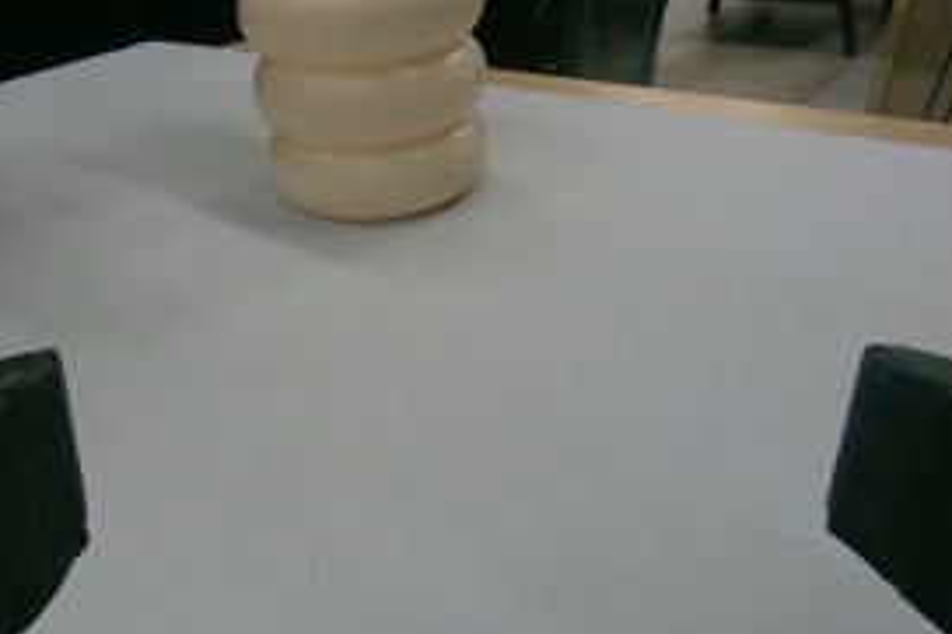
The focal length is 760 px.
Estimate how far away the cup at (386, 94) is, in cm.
32.1
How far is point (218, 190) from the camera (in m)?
0.39
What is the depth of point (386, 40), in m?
0.29
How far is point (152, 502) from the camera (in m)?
0.20
